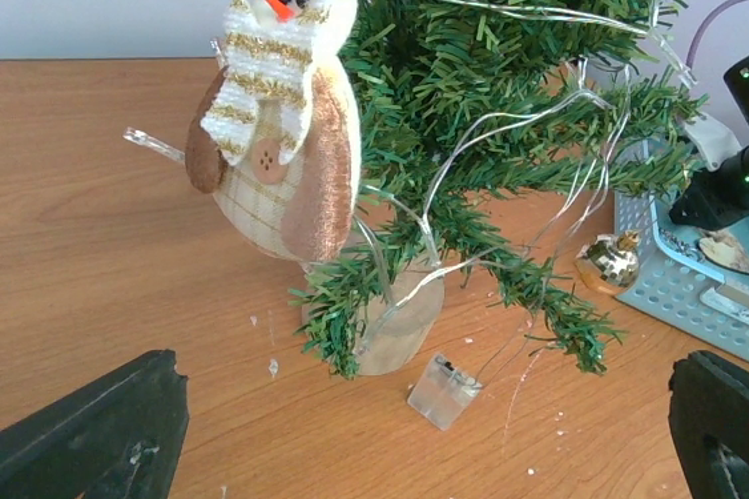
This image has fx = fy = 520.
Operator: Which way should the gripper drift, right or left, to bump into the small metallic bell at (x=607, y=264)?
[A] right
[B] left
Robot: [A]
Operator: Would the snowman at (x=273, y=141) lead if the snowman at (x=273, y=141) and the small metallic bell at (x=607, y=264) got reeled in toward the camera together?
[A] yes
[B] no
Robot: [A]
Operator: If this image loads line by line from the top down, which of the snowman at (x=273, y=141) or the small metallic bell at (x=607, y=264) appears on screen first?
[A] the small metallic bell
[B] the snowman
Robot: [B]
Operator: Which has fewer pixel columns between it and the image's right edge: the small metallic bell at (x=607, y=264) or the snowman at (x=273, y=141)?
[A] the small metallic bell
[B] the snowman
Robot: [A]
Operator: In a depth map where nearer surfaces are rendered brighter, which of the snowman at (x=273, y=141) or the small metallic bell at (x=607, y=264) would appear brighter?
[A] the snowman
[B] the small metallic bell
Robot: [A]
